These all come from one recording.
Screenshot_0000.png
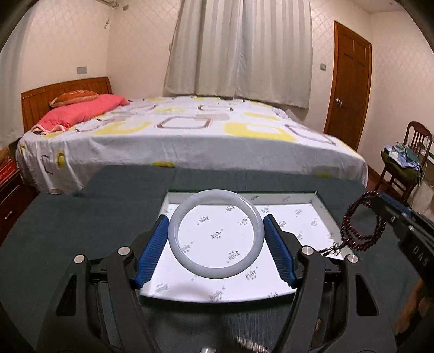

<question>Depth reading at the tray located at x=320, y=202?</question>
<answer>Approximately 0.31 m.</answer>
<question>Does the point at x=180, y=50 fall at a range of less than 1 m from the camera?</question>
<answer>No.</answer>
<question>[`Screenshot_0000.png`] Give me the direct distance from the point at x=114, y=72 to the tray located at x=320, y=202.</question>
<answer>Best guess: 2.41 m.</answer>
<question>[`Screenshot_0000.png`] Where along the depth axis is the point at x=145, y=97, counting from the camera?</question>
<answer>Approximately 1.74 m.</answer>
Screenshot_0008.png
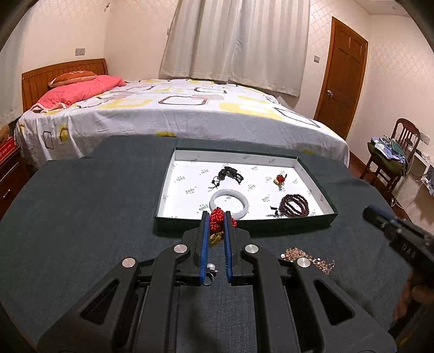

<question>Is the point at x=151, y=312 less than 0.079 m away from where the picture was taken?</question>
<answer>Yes.</answer>
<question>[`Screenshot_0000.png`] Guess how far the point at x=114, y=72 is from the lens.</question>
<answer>Close to 1.53 m.</answer>
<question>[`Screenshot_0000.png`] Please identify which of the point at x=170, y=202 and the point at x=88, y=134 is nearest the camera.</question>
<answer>It looks like the point at x=170, y=202 is nearer.</answer>
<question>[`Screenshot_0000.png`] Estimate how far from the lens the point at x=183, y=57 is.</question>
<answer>The point at x=183, y=57 sits about 1.45 m away.</answer>
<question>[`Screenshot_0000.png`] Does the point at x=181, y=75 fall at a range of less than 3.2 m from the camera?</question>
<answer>Yes.</answer>
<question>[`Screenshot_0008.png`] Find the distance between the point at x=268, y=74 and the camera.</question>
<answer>Its depth is about 1.59 m.</answer>
